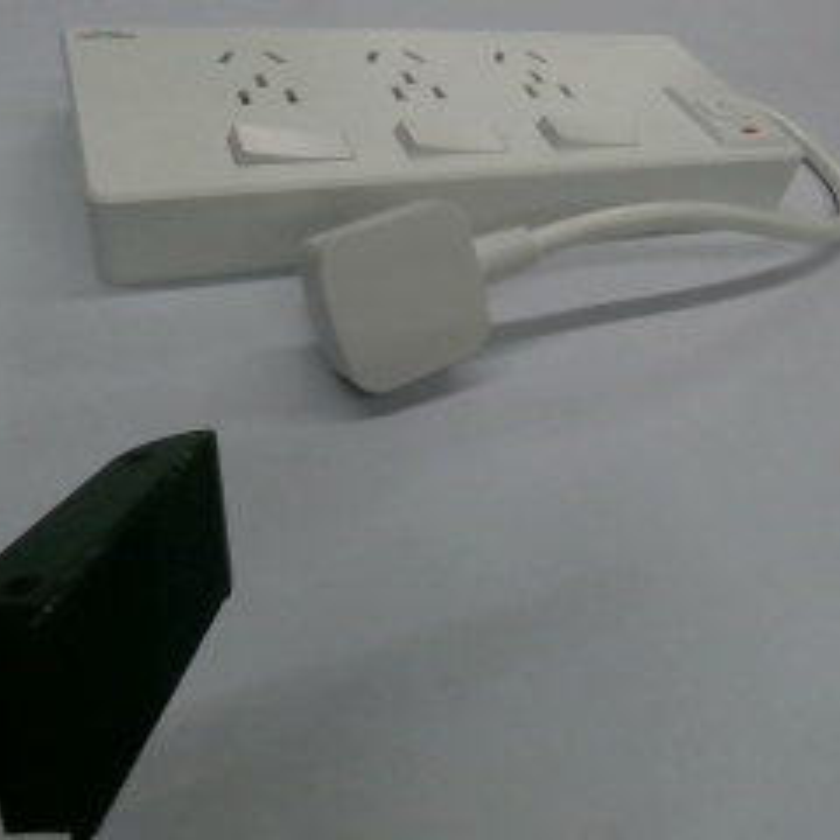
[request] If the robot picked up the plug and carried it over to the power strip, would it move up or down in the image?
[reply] up
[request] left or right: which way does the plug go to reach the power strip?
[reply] left
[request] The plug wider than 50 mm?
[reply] Nope
